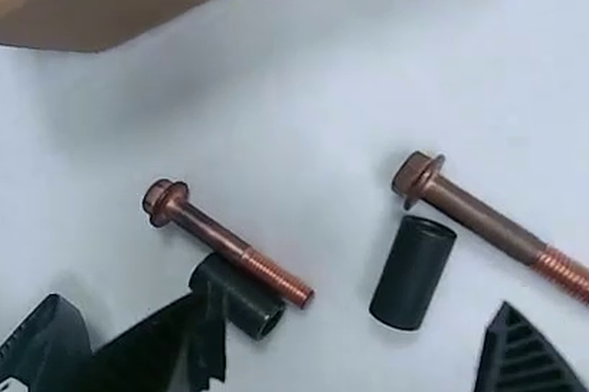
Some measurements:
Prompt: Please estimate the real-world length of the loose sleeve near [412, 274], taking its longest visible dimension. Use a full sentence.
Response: The maximum extent of the loose sleeve near [412, 274] is roughly 0.036m.

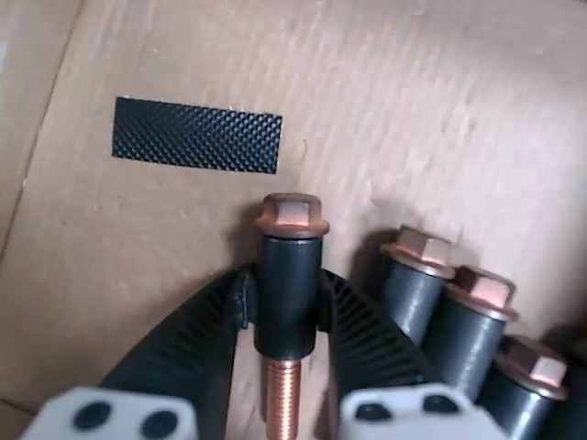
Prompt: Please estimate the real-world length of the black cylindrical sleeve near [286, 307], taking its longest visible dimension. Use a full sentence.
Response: The maximum extent of the black cylindrical sleeve near [286, 307] is roughly 0.036m.

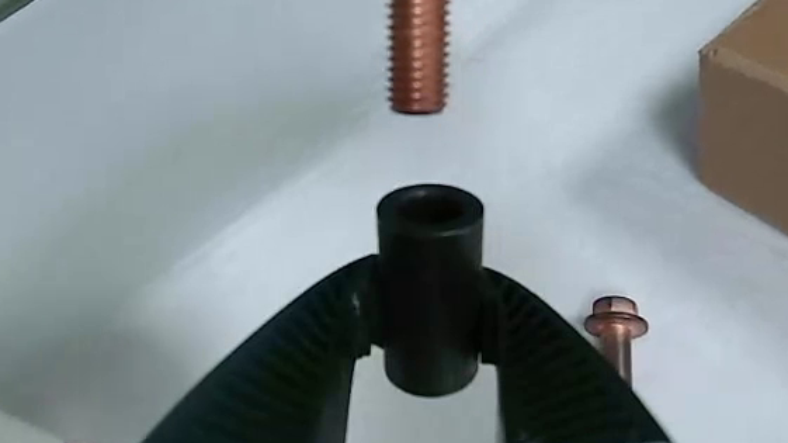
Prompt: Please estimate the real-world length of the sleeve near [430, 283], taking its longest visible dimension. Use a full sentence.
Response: The maximum extent of the sleeve near [430, 283] is roughly 0.044m.

